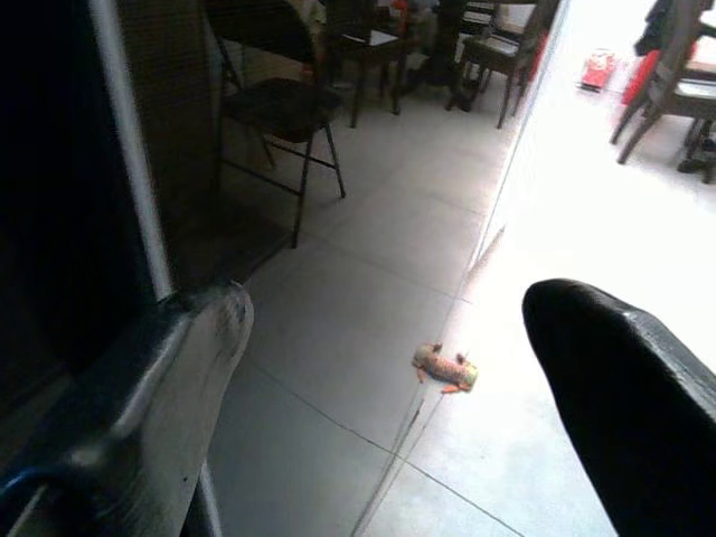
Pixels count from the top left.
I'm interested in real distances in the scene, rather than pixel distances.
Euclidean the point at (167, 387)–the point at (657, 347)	7.2 cm
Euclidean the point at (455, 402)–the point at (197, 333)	111.2 cm
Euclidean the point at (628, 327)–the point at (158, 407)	7.2 cm
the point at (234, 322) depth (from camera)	9.3 cm
